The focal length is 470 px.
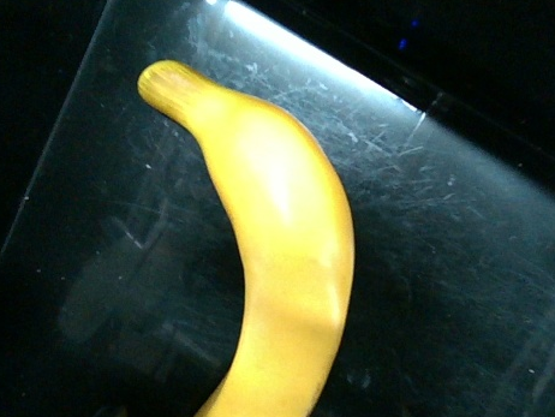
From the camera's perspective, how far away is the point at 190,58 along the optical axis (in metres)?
0.17

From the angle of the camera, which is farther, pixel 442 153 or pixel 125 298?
pixel 125 298

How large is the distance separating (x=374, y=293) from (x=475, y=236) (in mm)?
43

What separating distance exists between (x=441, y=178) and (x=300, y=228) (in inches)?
2.44

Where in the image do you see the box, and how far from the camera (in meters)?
(485,245), 0.169 meters

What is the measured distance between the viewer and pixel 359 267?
0.17 meters

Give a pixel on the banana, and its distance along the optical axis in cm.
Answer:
[281,305], 14.1 cm

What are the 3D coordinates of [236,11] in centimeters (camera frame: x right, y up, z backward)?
(-1.4, 6.8, -16.6)

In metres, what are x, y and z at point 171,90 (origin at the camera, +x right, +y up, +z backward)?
(-0.034, 0.038, -0.155)

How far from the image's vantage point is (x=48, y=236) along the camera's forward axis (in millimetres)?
186

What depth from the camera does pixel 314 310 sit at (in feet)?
0.46

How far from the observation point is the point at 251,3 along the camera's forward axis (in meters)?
0.17

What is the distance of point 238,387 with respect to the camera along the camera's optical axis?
14.7 cm

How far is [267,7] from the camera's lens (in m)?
0.17

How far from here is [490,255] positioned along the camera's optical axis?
169mm

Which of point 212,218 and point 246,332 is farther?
point 212,218

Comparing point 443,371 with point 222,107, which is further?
point 443,371

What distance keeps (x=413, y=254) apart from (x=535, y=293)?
0.05 meters
